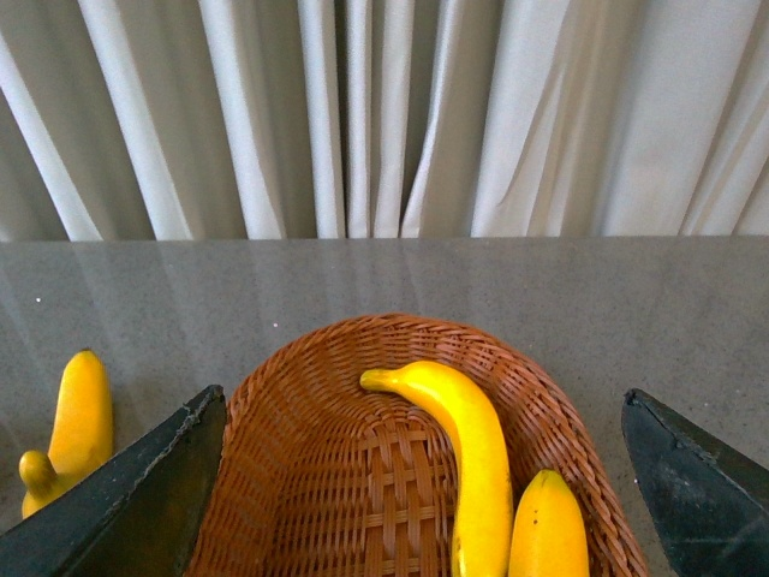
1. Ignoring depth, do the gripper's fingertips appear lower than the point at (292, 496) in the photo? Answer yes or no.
No.
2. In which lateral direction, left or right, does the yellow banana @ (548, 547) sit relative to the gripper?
Right.
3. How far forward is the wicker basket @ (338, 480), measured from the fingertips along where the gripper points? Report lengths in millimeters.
About 142 mm.
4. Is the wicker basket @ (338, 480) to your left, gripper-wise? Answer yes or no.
Yes.
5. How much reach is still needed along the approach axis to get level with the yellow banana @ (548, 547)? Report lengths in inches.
About 2.4 in.
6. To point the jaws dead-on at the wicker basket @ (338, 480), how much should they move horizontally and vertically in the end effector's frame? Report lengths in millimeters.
Left by 40 mm and down by 202 mm.
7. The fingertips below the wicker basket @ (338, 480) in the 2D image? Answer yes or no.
No.
